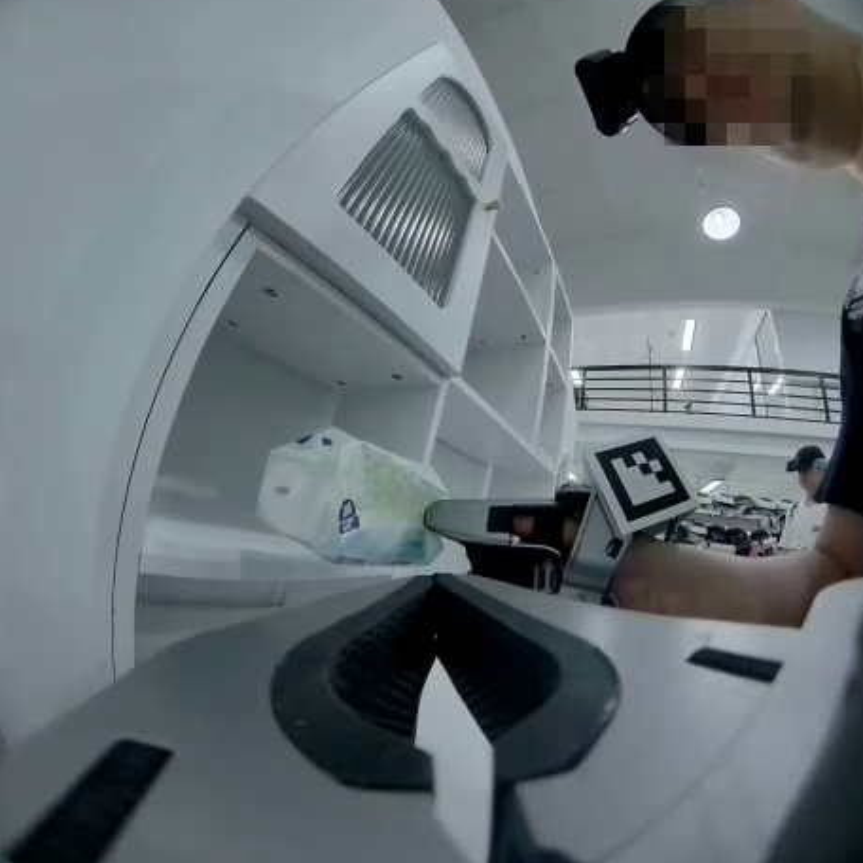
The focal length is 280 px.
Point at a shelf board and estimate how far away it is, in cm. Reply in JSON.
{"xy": [216, 549], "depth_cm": 18.7}
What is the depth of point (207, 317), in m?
0.160
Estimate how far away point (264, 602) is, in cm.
40.4
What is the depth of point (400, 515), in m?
0.216
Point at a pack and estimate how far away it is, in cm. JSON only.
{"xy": [337, 500], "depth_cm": 18.4}
